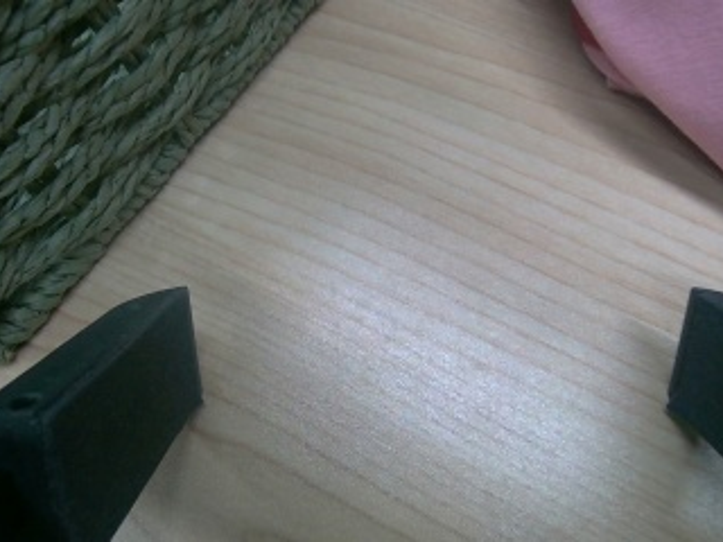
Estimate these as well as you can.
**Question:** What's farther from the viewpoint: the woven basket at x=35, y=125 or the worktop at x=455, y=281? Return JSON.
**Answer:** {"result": "worktop"}

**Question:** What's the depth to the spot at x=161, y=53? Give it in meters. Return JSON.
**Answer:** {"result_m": 0.099}

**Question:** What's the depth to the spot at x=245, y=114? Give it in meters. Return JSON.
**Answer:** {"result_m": 0.128}

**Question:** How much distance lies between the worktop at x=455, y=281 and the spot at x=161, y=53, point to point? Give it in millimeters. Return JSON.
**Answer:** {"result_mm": 76}

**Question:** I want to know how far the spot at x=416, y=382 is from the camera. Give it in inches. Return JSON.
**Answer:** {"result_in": 3.9}

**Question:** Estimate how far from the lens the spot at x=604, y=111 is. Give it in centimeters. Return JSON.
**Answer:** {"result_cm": 12.2}

